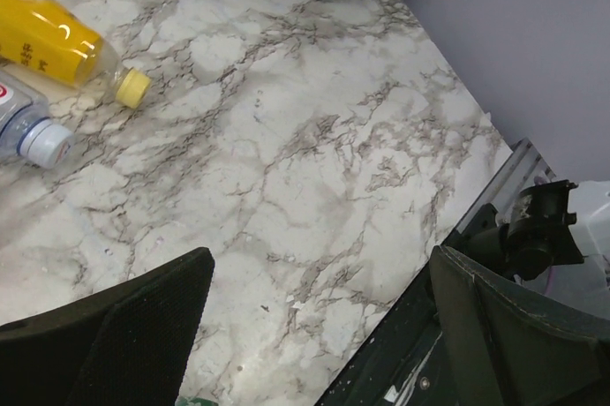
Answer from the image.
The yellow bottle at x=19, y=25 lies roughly 28.6 cm from the fingertips.
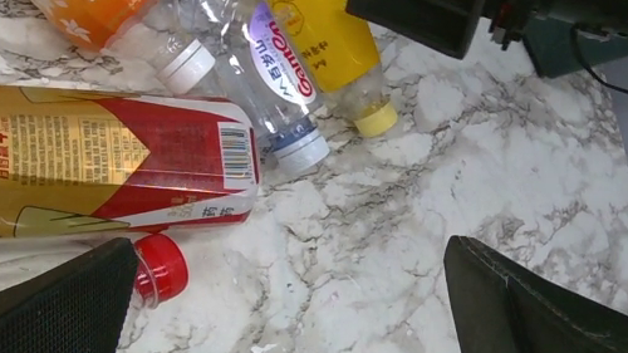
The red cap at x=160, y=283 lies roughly 12.2 cm from the fingertips.
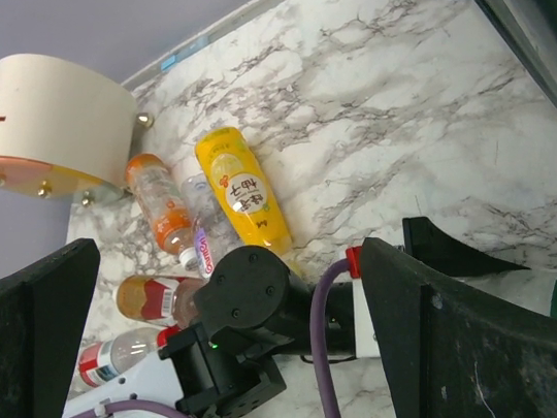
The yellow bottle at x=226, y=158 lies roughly 40.2 cm from the fingertips.
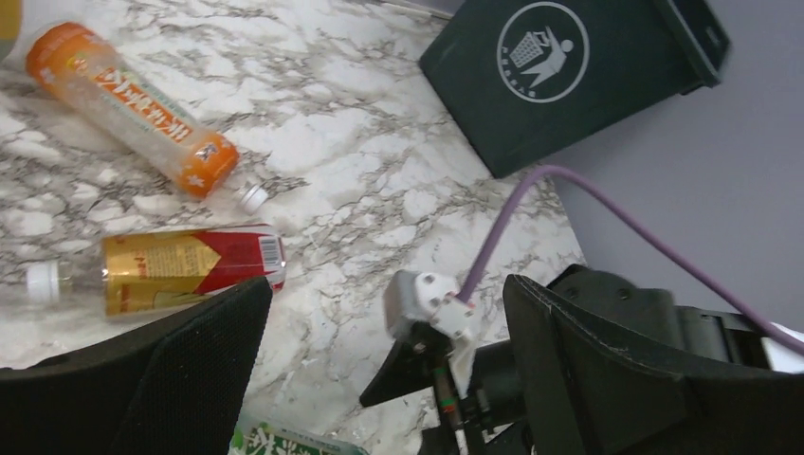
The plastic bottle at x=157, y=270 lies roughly 25.1 cm from the fingertips.
